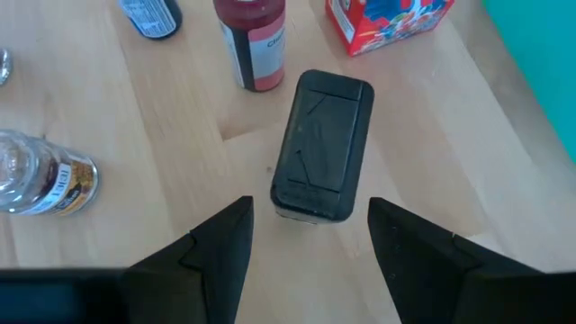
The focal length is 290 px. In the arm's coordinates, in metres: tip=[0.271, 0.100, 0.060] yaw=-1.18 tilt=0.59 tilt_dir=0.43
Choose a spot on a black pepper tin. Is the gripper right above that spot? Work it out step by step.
Black pepper tin: at (321, 155)
Where the gripper would land: (314, 209)
Offset right in the picture ≈ 0.002 m
Offset up in the picture ≈ 0.020 m
Picture right, in the arm's axes = (cos(yaw), sin(yaw)) = (cos(-1.18), sin(-1.18)) = (0.381, -0.925)
Picture up, in the arm's axes = (-sin(yaw), cos(yaw)) = (0.925, 0.381)
Move = offset right · picture right + offset up · picture up = 0.002 · (0.381, -0.925) + 0.020 · (0.925, 0.381) = (0.019, 0.006) m
Goal = tip + move = (0.271, 0.100) + (0.019, 0.006) = (0.290, 0.106) m
Distance to move = √(0.019² + 0.006²) = 0.01992 m
Lined up (within 0.02 m)? 0.01992 < 0.02, so yes
